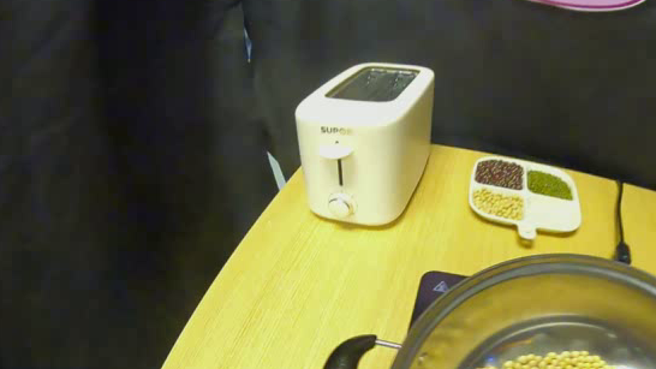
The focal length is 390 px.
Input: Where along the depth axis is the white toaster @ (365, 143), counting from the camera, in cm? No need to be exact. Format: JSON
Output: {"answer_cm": 39}
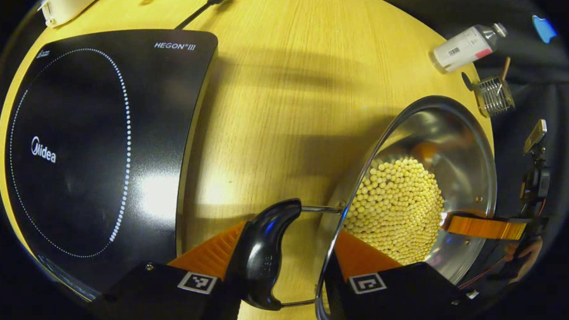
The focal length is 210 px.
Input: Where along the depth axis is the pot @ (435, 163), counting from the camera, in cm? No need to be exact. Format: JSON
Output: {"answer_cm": 19}
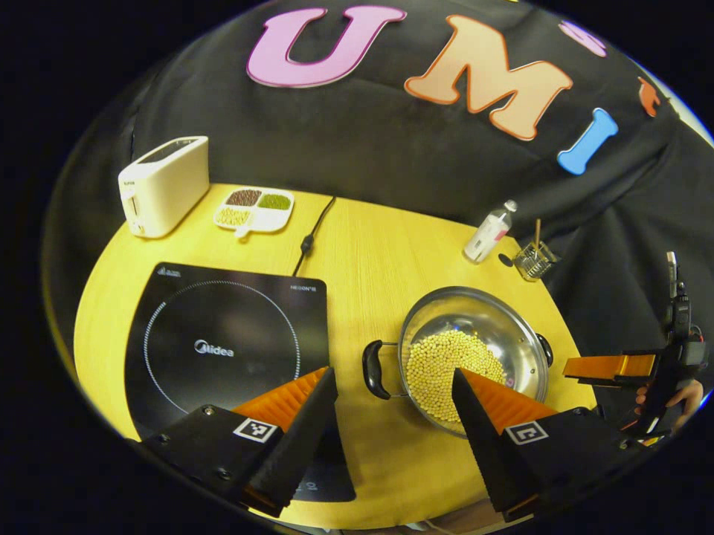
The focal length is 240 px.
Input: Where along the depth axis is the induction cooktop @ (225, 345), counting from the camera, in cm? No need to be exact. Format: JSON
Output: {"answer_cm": 22}
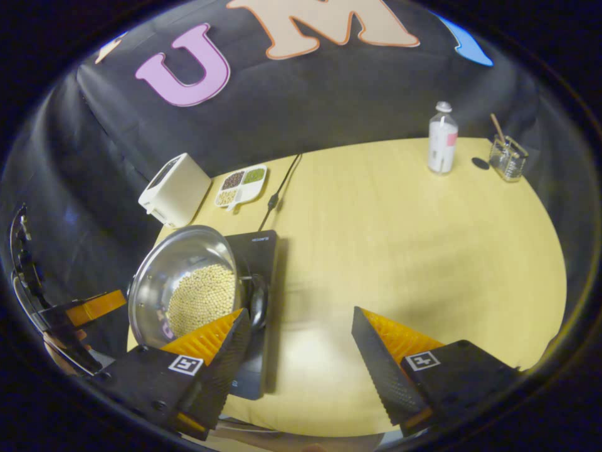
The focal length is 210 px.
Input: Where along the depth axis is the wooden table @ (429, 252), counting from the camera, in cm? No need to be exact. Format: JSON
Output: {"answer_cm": 28}
